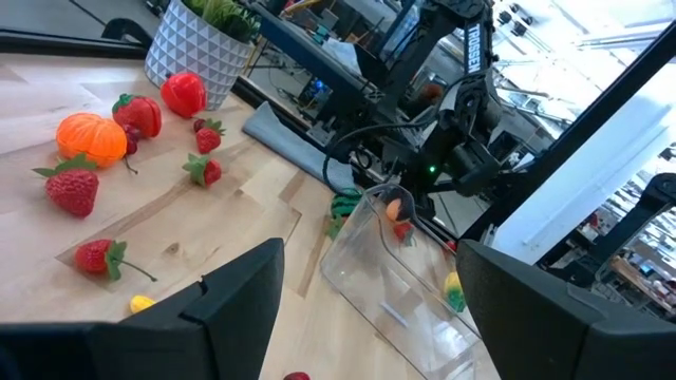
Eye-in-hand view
For horizontal centring in the image, the red tomato at <182, 90> has to move to the right.
Horizontally, the red strawberry at <203, 168> falls on this side of the gripper in the photo: left
The vertical direction in the image that takes the gripper away from the red tomato at <182, 90> is down.
Vertical direction of the red tomato at <182, 90> from the red strawberry at <203, 168> in the frame: up
